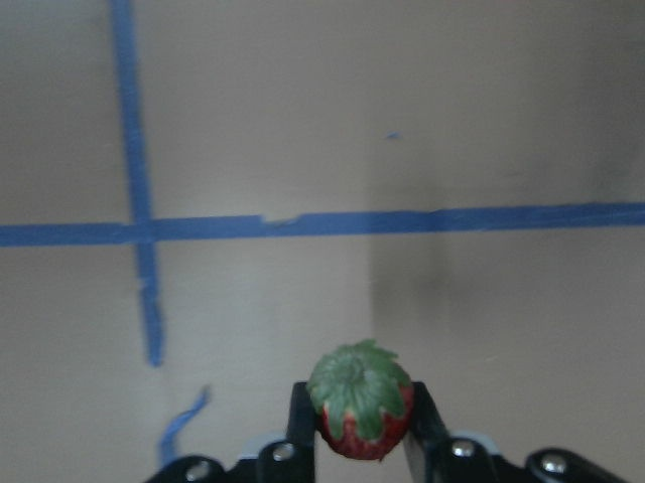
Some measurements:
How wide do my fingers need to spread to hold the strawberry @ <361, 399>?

I'd estimate 0.029 m.

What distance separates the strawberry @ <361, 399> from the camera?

The strawberry @ <361, 399> sits about 0.125 m away.

